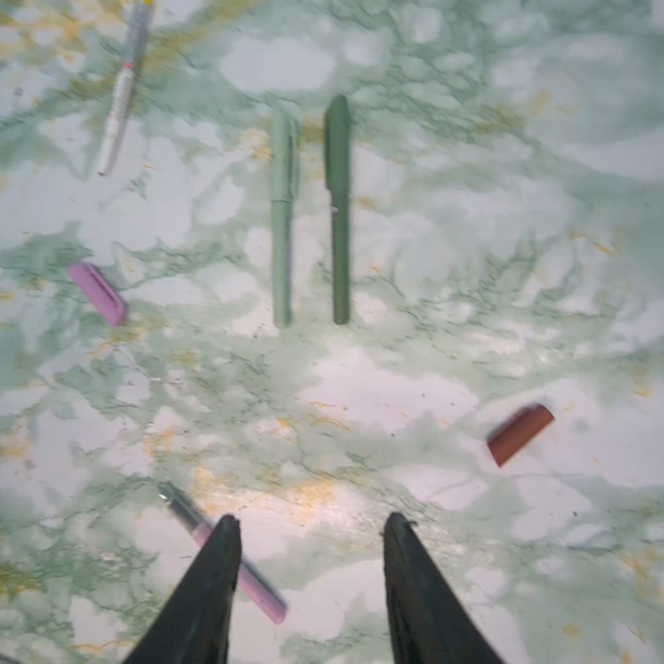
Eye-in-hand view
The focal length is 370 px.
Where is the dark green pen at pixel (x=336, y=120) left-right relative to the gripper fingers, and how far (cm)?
2.0 centimetres right
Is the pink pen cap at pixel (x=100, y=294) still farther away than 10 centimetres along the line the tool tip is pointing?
Yes
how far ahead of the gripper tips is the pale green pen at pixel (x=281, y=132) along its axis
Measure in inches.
~8.4 inches
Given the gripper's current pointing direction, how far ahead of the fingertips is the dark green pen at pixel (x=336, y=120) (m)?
~0.206 metres
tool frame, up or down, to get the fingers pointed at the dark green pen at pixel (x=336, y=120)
Up
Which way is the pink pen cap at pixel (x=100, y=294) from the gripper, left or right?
Left
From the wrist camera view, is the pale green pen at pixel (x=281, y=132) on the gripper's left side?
Yes
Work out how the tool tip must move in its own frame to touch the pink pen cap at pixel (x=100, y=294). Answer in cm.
15.7 centimetres left, then 2.1 centimetres down, then 20.1 centimetres forward
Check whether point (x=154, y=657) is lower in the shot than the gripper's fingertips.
Yes
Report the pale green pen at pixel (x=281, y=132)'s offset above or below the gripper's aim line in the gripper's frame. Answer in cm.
8.3 centimetres up
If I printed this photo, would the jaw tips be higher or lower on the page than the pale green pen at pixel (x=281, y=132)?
Lower
